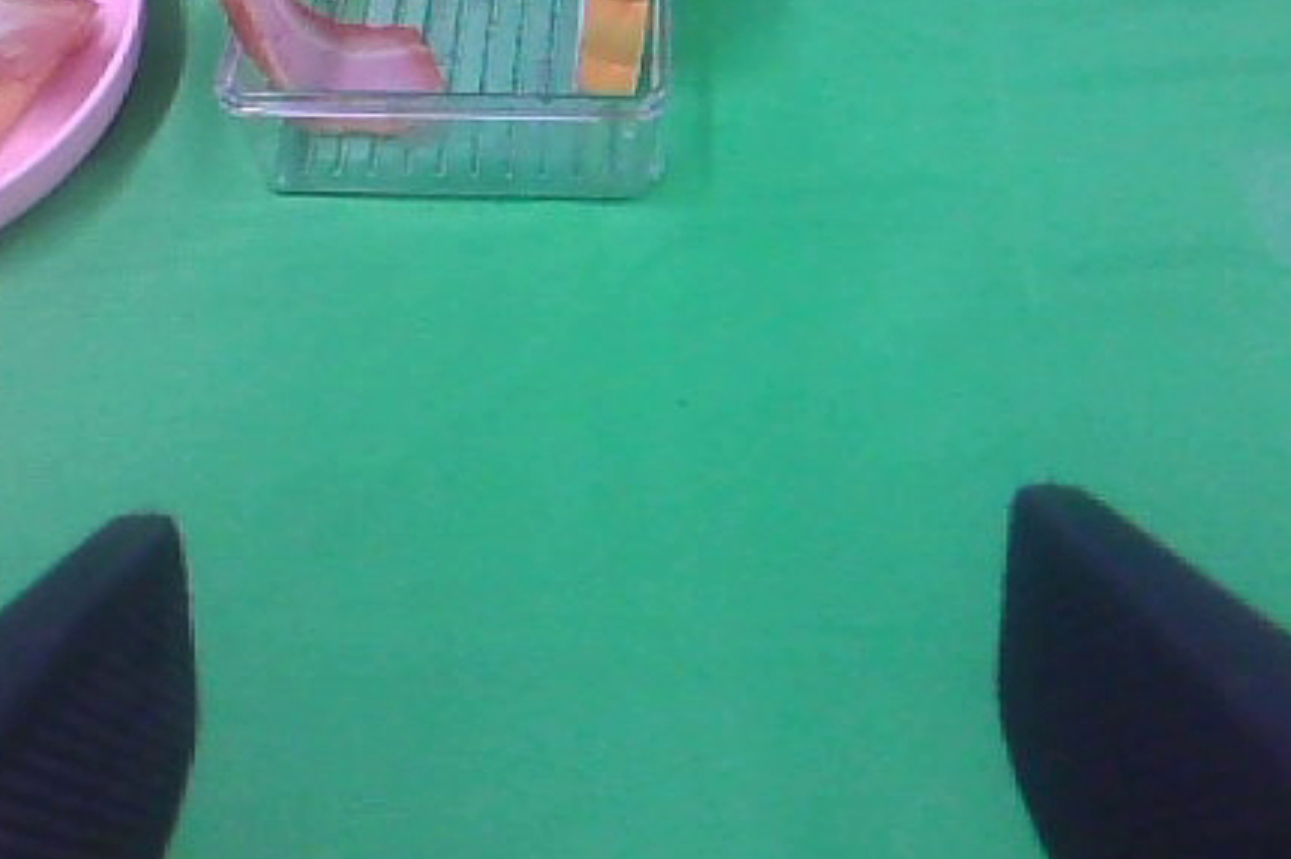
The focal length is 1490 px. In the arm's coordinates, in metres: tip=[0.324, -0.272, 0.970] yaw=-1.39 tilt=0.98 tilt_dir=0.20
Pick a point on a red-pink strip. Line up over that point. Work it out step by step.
Red-pink strip: pixel (283, 1)
Going straight down, the gripper lands: below the picture
Gap right in the picture ≈ -0.092 m
Gap up in the picture ≈ 0.288 m
Picture right, in the arm's axes = (cos(yaw), sin(yaw)) = (cos(-1.39), sin(-1.39)) = (0.180, -0.984)
Picture up, in the arm's axes = (-sin(yaw), cos(yaw)) = (0.984, 0.180)
Move = gap right × picture right + gap up × picture up = -0.092 × (0.180, -0.984) + 0.288 × (0.984, 0.180) = (0.267, 0.142) m
Goal = tip + move = (0.324, -0.272) + (0.267, 0.142) = (0.591, -0.130) m
Distance to move = √(0.267² + 0.142²) = 0.302 m
Lined up before moving (within 0.02 m)? 0.302 ≥ 0.02, so no
